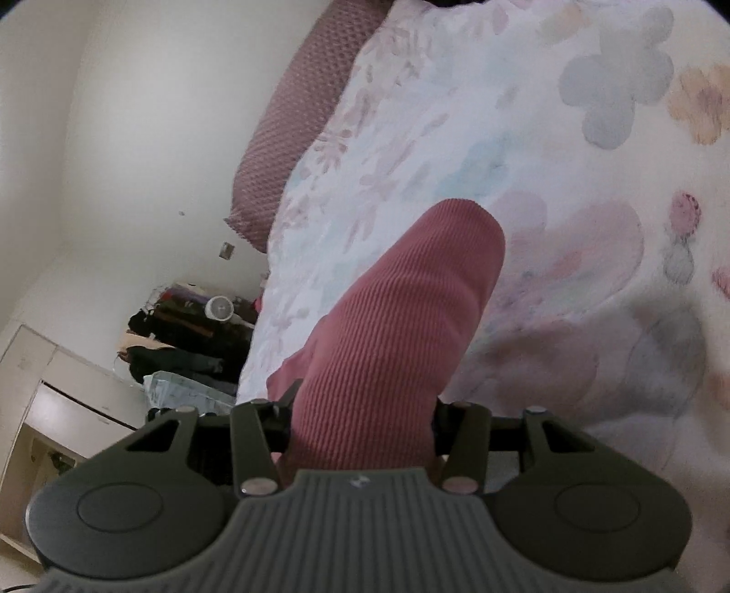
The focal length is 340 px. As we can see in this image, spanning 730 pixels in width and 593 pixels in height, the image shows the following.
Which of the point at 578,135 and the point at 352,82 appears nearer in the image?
the point at 578,135

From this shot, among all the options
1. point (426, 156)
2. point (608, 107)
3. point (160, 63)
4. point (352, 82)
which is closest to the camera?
point (608, 107)

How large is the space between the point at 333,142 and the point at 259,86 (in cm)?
86.4

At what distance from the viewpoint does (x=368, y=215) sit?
73.7 cm

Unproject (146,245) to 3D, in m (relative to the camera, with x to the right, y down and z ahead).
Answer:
(-1.980, -0.555, 2.657)

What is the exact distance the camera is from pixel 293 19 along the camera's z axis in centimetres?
143.4

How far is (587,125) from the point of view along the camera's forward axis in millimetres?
234

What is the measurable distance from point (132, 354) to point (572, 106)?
293.4 centimetres

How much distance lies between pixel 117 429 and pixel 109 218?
1854 millimetres

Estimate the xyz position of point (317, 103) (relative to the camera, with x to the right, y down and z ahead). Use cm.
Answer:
(-23.7, -108.2, 158.7)

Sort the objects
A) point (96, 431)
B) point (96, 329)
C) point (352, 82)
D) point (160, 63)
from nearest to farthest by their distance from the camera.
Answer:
point (352, 82), point (160, 63), point (96, 431), point (96, 329)

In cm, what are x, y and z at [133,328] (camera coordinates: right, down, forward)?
(-200.6, 20.3, 251.6)

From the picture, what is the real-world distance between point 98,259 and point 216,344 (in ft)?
5.261

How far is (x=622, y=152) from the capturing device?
0.195m

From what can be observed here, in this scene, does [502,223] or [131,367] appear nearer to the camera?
[502,223]

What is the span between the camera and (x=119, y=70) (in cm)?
156.1

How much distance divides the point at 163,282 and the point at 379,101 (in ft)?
9.140

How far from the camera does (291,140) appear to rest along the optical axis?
5.893 ft

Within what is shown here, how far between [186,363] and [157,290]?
103.9 centimetres

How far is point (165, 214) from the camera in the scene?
2.485 meters

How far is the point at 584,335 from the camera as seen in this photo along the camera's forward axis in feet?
0.650

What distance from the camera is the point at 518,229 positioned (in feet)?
0.972

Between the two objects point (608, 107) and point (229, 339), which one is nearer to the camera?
point (608, 107)
